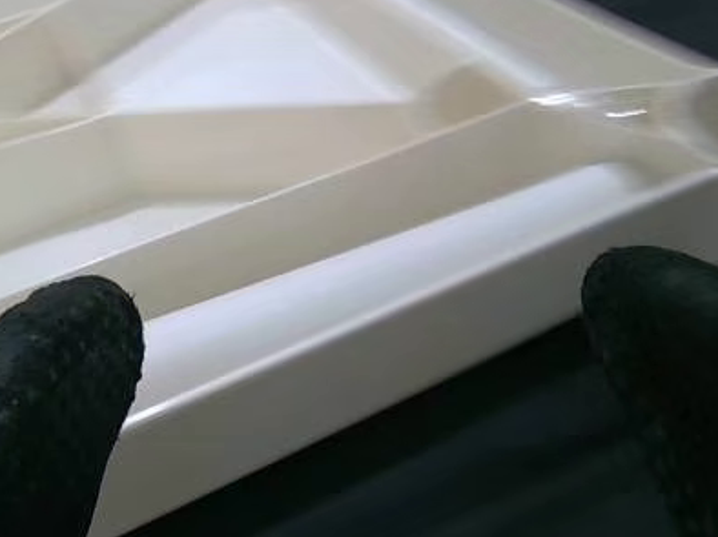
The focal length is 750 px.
viewer distance to the point at (491, 421) (cm) ... 16.9
farther from viewpoint the point at (119, 388) vs the point at (649, 144) ... point at (649, 144)
distance the point at (649, 144) to the point at (130, 182) (cm) ... 15.9
shallower of the point at (296, 252) and the point at (53, 346) ... point at (53, 346)
the point at (296, 252) distance from the point at (491, 421) (cm) ... 6.3
straight-line distance the point at (119, 388) to the point at (53, 346) (cm) ... 1.6
camera-to-point at (130, 182) distance (cm) ... 24.2
